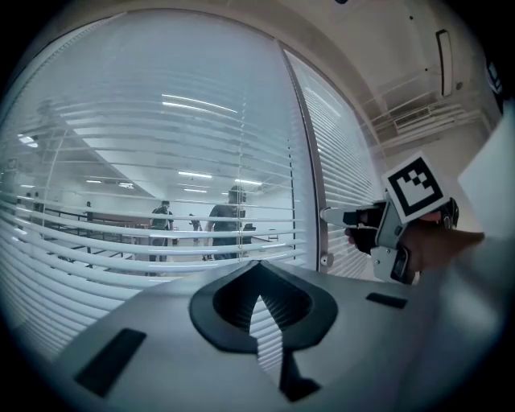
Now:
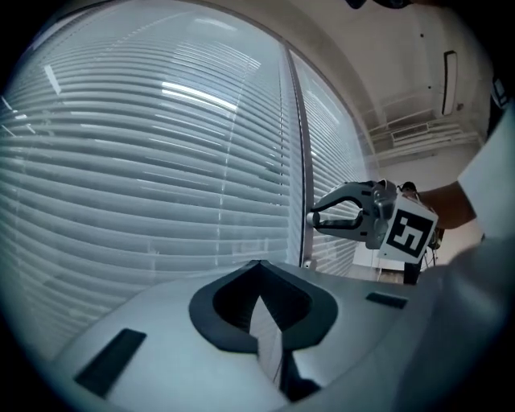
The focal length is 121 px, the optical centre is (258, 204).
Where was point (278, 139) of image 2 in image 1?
[284, 139]
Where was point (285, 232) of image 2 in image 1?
[299, 229]
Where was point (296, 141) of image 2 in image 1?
[302, 140]
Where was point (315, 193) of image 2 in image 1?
[326, 189]
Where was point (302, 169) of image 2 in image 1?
[311, 167]
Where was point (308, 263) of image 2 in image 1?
[325, 258]
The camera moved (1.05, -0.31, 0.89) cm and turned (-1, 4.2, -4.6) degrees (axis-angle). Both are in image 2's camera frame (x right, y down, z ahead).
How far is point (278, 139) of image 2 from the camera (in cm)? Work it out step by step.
Match in image 1: (284, 139)
Lens distortion: too large to triangulate
Depth by eye ~ 24.3 cm
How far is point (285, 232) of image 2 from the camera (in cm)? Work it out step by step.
Match in image 1: (299, 229)
Lens distortion: small
Without the rotation = (299, 229) rotated by (1, -4.2, 4.6) degrees = (287, 229)
Parallax in y = 229 - 232 = -3 px, too small to triangulate
Depth by eye ~ 23.1 cm
